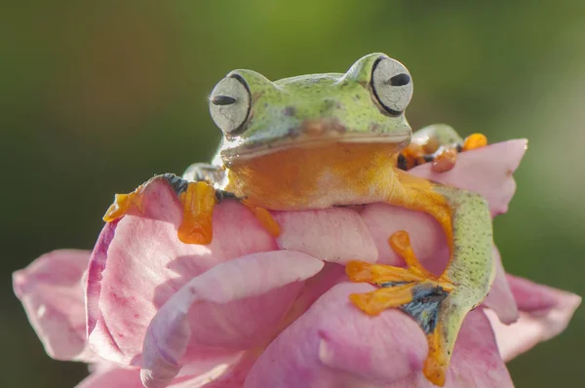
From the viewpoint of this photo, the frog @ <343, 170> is thirteen centimetres away.
